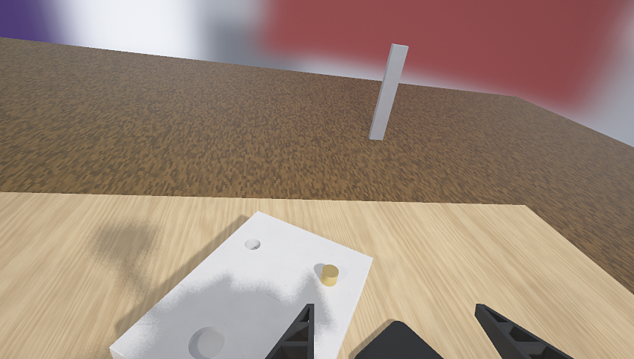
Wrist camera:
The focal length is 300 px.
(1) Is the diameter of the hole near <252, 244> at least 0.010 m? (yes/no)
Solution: yes
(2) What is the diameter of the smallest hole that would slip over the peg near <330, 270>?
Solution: 0.015 m
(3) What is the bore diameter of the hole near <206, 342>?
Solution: 0.024 m
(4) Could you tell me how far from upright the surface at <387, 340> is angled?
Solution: 90 degrees
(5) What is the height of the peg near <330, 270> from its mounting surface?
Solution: 0.012 m
